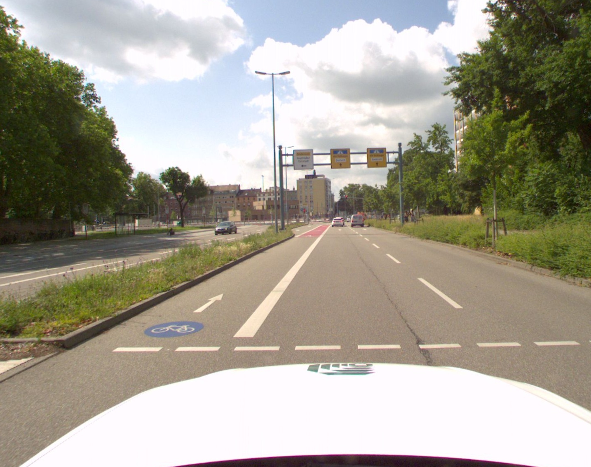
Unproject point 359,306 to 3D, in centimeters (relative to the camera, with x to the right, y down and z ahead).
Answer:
(108, 118, 653)

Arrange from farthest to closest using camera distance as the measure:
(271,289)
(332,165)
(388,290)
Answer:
(332,165) → (271,289) → (388,290)

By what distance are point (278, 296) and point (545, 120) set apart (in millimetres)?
23200

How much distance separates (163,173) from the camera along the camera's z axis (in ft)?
236

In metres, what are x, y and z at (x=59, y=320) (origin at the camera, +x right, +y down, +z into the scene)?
(-3.17, 1.15, 5.88)

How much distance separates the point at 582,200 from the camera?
1814cm

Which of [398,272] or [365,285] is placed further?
[398,272]

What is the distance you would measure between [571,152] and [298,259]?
35.7 m

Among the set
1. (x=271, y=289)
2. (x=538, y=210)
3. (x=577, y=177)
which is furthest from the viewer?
(x=538, y=210)

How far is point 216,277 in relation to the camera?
10.1 meters

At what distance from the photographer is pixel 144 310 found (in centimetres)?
677

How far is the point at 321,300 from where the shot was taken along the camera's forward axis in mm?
7138

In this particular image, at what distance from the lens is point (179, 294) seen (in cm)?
792

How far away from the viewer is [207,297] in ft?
25.4

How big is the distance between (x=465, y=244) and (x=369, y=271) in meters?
7.55

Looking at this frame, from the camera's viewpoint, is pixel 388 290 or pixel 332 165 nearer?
pixel 388 290

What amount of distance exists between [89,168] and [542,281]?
34.9 m

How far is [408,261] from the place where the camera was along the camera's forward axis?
1263 centimetres

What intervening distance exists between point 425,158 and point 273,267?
186ft

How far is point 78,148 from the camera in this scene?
3329cm

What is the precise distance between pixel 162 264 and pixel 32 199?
157 feet

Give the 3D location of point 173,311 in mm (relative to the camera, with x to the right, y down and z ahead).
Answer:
(-1873, 1197, 6581)

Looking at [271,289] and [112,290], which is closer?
[112,290]
